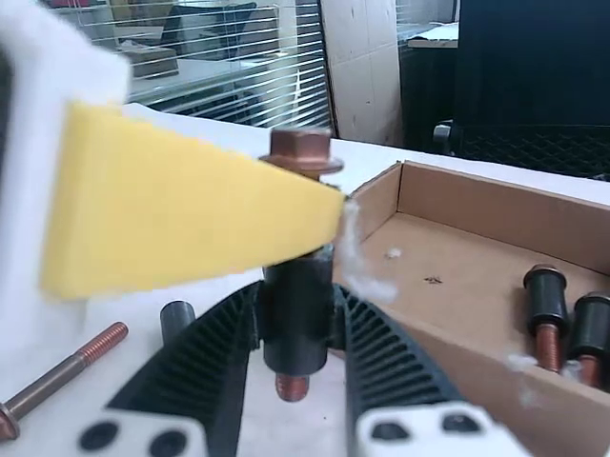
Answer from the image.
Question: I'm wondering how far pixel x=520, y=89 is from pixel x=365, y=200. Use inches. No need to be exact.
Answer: 19

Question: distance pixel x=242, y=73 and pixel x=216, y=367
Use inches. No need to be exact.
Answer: 37

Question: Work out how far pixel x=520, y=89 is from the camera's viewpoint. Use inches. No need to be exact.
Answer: 25

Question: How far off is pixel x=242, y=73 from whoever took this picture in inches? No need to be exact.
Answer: 38

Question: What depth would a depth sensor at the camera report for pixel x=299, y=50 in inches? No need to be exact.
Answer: 43

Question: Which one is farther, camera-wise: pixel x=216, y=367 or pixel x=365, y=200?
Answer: pixel x=365, y=200

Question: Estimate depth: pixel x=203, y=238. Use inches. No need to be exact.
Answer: 3

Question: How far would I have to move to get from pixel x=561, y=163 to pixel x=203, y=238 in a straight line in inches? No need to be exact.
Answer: 27

